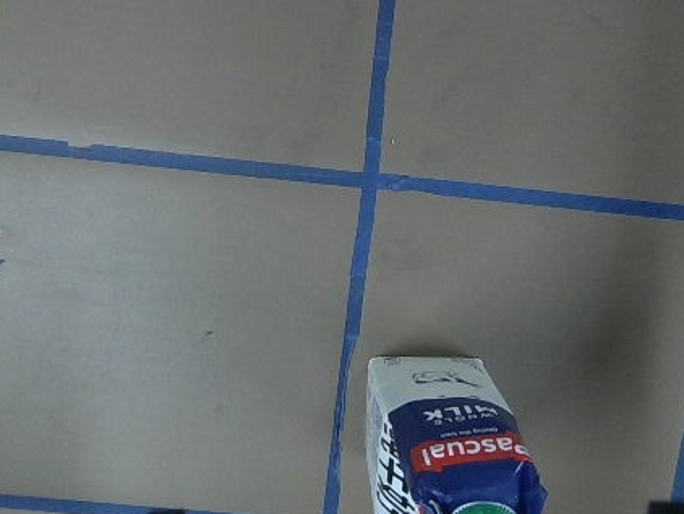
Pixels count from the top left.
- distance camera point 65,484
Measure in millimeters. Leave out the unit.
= 509
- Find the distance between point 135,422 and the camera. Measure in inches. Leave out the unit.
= 19.8
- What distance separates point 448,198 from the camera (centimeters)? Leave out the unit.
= 48.0
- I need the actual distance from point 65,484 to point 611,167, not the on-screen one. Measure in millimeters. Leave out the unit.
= 415
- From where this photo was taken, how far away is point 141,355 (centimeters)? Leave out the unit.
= 49.5
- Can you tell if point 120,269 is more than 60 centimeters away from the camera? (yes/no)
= No.
